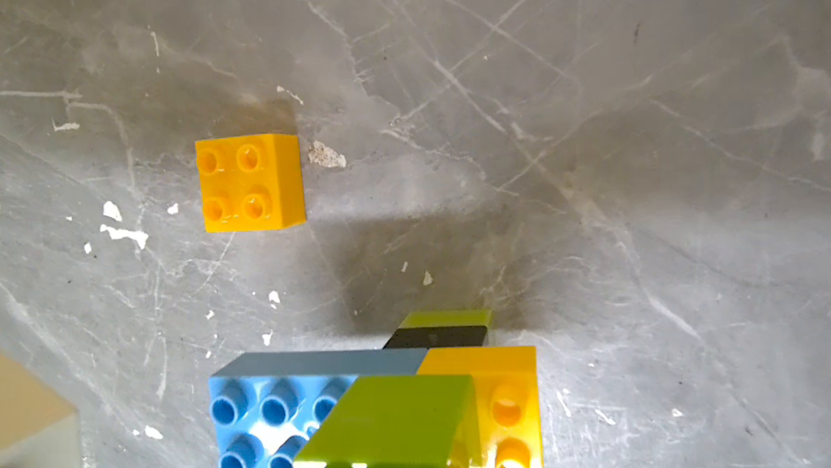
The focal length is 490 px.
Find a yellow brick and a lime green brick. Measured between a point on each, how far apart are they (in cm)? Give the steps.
Yellow brick: at (248, 170), depth ~ 17.2 cm
Lime green brick: at (395, 446), depth ~ 9.4 cm
Gap in the image plane ~ 8.0 cm
Depth gap = 17.2 - 9.4 = 7.8 cm
Total distance = sqrt(gap in the image plane**2 + depth gap**2) = sqrt(8.0**2 + 7.8**2) = 11.2 cm
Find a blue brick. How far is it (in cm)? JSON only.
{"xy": [273, 394], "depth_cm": 14.1}
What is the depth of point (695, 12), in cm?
15.7
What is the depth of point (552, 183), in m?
0.173
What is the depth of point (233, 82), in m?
0.193
